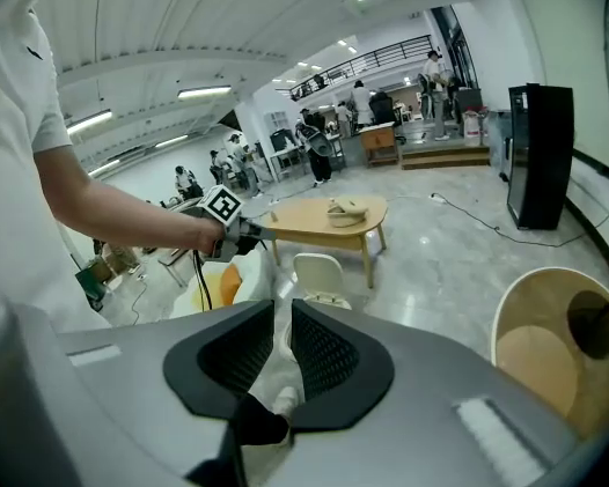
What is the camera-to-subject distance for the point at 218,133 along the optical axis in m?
4.58

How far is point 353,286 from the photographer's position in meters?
1.22

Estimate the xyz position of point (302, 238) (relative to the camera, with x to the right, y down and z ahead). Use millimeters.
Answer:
(-11, -31, 1195)

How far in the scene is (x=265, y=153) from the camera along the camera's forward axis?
425.8 centimetres

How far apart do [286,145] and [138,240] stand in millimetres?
4614

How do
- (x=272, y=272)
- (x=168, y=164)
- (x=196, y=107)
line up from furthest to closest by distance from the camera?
1. (x=168, y=164)
2. (x=196, y=107)
3. (x=272, y=272)

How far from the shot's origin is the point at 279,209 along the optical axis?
1.54m

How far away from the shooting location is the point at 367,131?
9.006 ft

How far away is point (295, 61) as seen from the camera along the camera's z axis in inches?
108.67

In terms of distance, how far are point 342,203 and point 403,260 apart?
669 millimetres

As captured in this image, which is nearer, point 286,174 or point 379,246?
point 379,246

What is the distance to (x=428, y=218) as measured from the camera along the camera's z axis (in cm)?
149.4

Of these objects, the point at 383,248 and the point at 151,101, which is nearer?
the point at 383,248

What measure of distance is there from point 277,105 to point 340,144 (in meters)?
2.73

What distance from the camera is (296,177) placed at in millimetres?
4349

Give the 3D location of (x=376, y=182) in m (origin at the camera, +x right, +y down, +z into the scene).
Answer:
(1.149, -0.929, 2.559)

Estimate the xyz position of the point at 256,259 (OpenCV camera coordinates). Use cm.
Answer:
(-31.3, 11.1, 113.2)

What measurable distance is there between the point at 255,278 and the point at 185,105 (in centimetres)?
450.2

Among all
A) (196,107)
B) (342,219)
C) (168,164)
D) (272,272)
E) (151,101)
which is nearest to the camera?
(342,219)

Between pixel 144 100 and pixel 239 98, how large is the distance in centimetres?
261.6

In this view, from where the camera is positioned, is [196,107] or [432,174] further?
[196,107]

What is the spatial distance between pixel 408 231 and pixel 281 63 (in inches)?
165.12

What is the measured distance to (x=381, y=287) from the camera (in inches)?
44.68
